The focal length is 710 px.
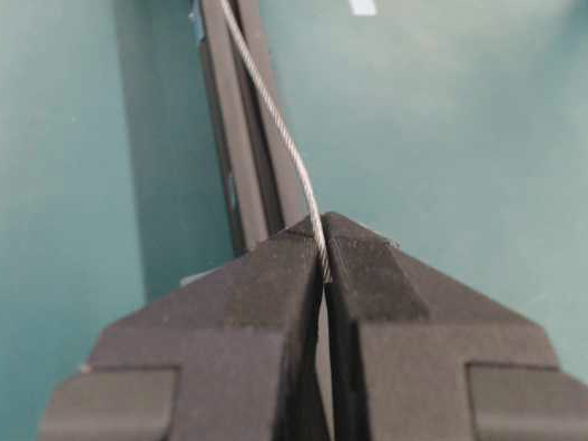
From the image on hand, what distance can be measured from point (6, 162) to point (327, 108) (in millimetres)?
119

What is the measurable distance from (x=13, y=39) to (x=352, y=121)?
0.131 metres

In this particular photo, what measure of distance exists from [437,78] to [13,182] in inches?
6.73

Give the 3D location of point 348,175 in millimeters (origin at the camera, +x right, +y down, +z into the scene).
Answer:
(20, -17, 264)

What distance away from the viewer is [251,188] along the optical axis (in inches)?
8.24

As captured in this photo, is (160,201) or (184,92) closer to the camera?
(160,201)

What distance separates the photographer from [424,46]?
303 mm

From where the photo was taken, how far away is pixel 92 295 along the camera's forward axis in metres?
0.113

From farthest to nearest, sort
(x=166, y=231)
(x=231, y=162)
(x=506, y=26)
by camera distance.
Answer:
(x=506, y=26) > (x=166, y=231) > (x=231, y=162)

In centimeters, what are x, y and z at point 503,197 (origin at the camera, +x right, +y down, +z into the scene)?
(8.1, -0.9, 27.3)

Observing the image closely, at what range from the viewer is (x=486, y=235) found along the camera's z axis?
264mm

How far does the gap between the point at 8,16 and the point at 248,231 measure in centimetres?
14.2

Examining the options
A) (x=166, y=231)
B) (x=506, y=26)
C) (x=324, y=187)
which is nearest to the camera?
(x=166, y=231)

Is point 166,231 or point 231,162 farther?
point 166,231

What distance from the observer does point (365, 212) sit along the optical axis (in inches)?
10.16

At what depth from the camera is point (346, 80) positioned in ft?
0.938

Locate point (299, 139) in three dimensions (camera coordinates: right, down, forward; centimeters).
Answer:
(0.2, -3.1, 26.7)

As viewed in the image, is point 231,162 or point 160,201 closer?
point 231,162

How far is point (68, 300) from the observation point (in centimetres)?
11.0

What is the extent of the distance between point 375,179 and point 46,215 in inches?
4.63

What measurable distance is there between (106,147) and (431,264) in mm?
157

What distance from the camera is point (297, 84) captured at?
28.0cm

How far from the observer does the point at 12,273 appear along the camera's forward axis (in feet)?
0.732
